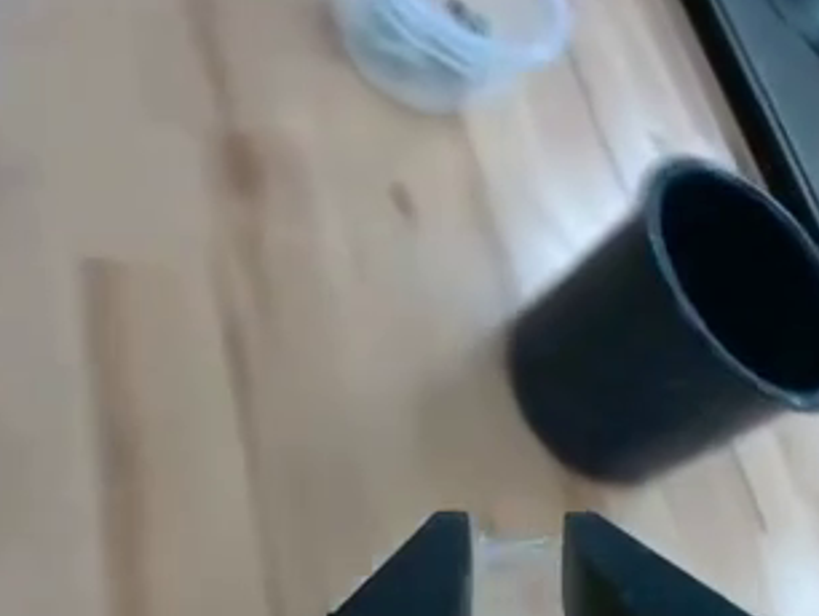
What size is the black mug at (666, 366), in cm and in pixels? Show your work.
Real size ~ 12.4 cm
Opposite edges: (569, 464), (802, 231)
Size in pixels = sqrt((802 - 569)**2 + (464 - 231)**2) = 330 px
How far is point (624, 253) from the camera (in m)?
0.29
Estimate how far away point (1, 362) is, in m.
0.24
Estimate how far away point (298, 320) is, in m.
0.30
